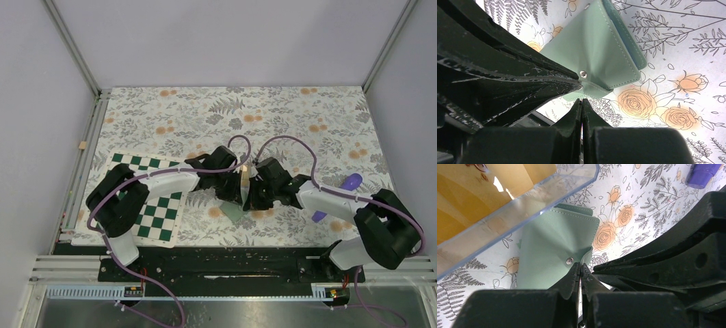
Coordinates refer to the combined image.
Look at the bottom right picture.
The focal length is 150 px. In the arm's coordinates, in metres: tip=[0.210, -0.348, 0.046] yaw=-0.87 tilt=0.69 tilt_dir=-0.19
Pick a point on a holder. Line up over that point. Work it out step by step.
Holder: pixel (553, 242)
Going straight down, the gripper lands at: (570, 257)
Gap right in the image ≈ -0.017 m
Gap up in the image ≈ 0.021 m
Image right, in the arm's axes = (cos(yaw), sin(yaw)) = (cos(-0.87), sin(-0.87)) = (0.645, -0.764)
Image up, in the arm's axes = (-sin(yaw), cos(yaw)) = (0.764, 0.645)
Move = gap right × image right + gap up × image up = -0.017 × (0.645, -0.764) + 0.021 × (0.764, 0.645) = (0.005, 0.027) m
Goal = tip + move = (0.210, -0.348) + (0.005, 0.027) = (0.215, -0.321) m
Length of the move = √(0.005² + 0.027²) = 0.027 m
Lined up before the move (within 0.02 m)? 0.027 ≥ 0.02, so no
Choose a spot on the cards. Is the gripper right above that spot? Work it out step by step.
Cards: pixel (467, 205)
Going straight down, the gripper lands at: (570, 257)
Gap right in the image ≈ -0.078 m
Gap up in the image ≈ 0.063 m
Image right, in the arm's axes = (cos(yaw), sin(yaw)) = (cos(-0.87), sin(-0.87)) = (0.645, -0.764)
Image up, in the arm's axes = (-sin(yaw), cos(yaw)) = (0.764, 0.645)
Move = gap right × image right + gap up × image up = -0.078 × (0.645, -0.764) + 0.063 × (0.764, 0.645) = (-0.002, 0.100) m
Goal = tip + move = (0.210, -0.348) + (-0.002, 0.100) = (0.208, -0.248) m
Length of the move = √((-0.002)² + 0.100²) = 0.100 m
Lined up (within 0.02 m)? 0.100 ≥ 0.02, so no
